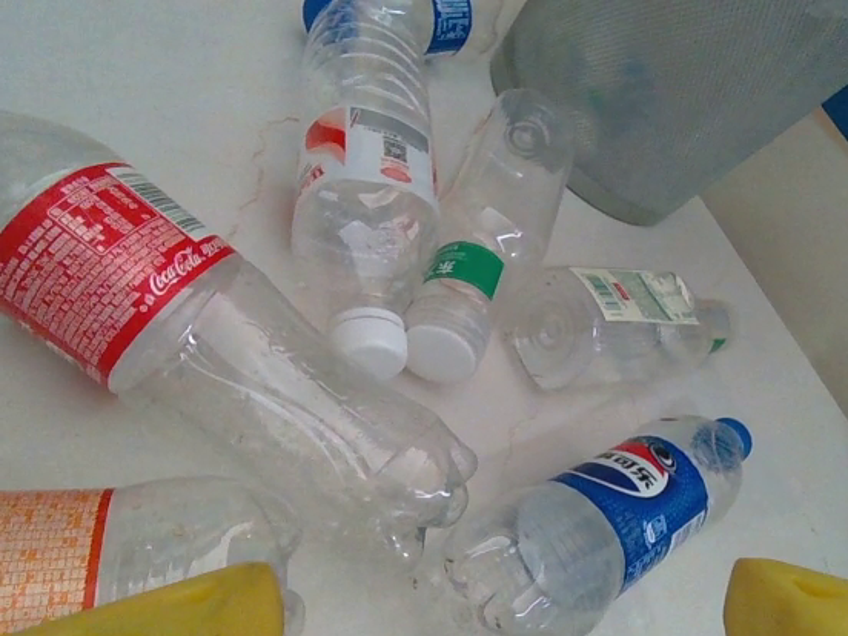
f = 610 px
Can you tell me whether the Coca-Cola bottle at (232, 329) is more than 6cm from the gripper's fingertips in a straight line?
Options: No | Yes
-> Yes
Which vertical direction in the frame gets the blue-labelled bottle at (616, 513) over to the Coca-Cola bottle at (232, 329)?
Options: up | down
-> up
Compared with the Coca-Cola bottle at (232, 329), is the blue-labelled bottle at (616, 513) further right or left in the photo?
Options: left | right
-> right
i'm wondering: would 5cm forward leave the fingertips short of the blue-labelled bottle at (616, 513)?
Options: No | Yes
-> Yes
